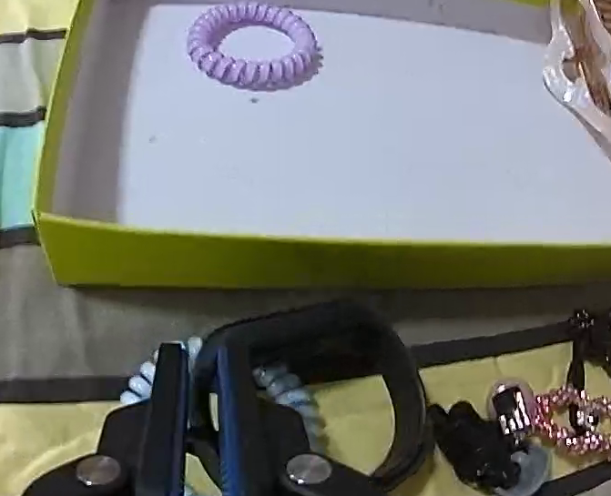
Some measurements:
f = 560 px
Q1. depth of the small black clip at pixel x=477, y=440
1. 142 mm 2. 257 mm
A1. 1. 142 mm

Q2. The green tray at pixel x=391, y=261 is how far from the camera?
1. 155 mm 2. 96 mm
A2. 1. 155 mm

Q3. how far away is the black wristband at pixel x=397, y=387 from the camera in this shot
1. 35 mm 2. 74 mm 3. 155 mm
A3. 3. 155 mm

Q4. Distance of the spot at pixel x=319, y=335 from the lens?
1. 145 mm 2. 255 mm 3. 448 mm 4. 82 mm
A4. 1. 145 mm

Q5. Looking at this photo, what's the depth of the spot at pixel x=305, y=285?
1. 278 mm 2. 97 mm 3. 470 mm 4. 165 mm
A5. 4. 165 mm

Q6. The spot at pixel x=35, y=211 — depth?
1. 69 mm 2. 38 mm 3. 127 mm 4. 20 mm
A6. 3. 127 mm

Q7. Which one is less deep in the scene, the spot at pixel x=506, y=485 or the spot at pixel x=380, y=278?
1. the spot at pixel x=506, y=485 2. the spot at pixel x=380, y=278
A7. 1. the spot at pixel x=506, y=485

Q8. Give the depth of the spot at pixel x=51, y=329 relative to the camera.
1. 267 mm 2. 145 mm 3. 491 mm 4. 902 mm
A8. 2. 145 mm

